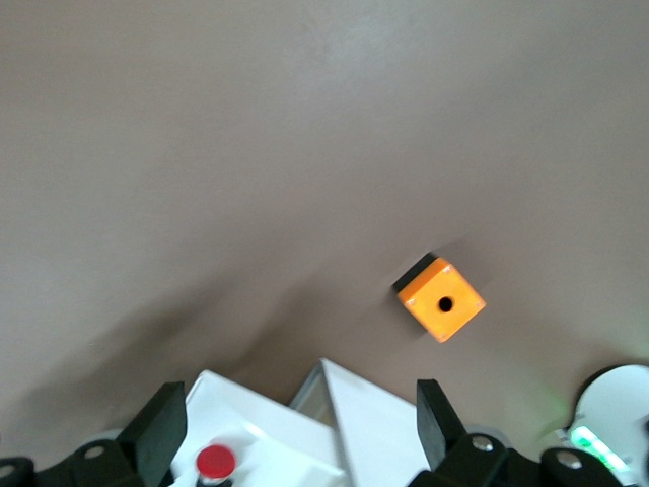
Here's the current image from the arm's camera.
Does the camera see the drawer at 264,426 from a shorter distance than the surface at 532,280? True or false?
True.
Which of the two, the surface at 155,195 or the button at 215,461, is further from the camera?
surface at 155,195
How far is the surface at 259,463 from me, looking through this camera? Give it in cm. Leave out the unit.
41.4
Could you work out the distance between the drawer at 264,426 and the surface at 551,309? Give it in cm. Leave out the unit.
44.7
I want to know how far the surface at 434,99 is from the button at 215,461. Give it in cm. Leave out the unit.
48.0
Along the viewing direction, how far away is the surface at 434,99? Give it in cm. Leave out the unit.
48.3
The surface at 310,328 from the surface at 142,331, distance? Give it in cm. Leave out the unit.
22.3
